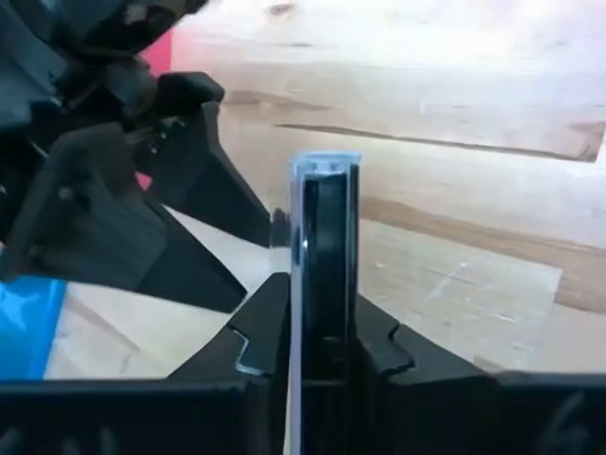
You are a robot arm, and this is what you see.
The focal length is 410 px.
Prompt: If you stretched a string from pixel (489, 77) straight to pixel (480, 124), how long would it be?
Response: 2.3 cm.

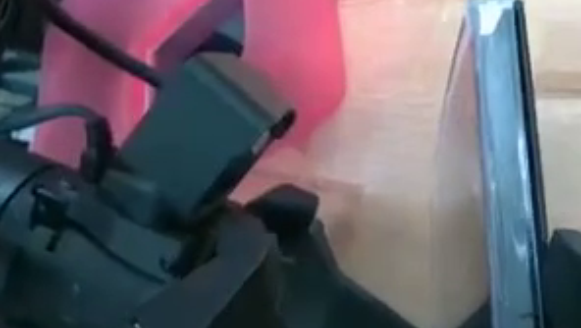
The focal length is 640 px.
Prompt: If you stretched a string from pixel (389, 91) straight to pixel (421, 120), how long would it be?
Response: 2.6 cm.

